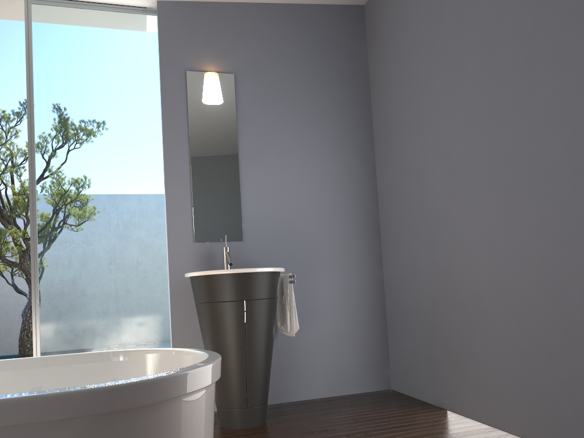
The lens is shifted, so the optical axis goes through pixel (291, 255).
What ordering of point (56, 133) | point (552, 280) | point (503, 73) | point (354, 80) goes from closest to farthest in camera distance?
1. point (552, 280)
2. point (503, 73)
3. point (56, 133)
4. point (354, 80)

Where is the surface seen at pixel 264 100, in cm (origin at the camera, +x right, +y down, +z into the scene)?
(-21, -119, 387)

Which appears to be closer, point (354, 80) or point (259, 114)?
point (259, 114)

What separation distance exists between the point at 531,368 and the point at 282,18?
10.2 feet

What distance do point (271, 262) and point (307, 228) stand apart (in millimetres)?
383

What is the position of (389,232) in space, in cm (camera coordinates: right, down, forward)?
(76, -18, 392)

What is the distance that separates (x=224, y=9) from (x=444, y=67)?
5.80 feet

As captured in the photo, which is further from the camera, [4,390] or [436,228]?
[436,228]

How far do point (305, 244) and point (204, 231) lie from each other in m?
0.78

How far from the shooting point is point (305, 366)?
3798 mm

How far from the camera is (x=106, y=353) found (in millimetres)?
1941

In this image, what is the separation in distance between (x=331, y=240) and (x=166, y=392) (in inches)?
109

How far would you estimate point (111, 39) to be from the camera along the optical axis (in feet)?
12.1

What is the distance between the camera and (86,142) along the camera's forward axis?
3591mm

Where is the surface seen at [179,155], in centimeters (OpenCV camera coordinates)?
(-81, -73, 366)

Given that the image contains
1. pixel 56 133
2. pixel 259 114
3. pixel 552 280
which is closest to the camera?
pixel 552 280

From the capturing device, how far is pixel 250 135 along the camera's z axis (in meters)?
3.82

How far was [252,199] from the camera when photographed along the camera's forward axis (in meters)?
3.78

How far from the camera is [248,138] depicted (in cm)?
381

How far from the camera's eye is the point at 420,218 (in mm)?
3484

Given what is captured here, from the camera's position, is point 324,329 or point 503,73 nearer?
point 503,73

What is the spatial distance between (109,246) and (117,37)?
1.55 m

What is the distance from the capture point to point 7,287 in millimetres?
8610
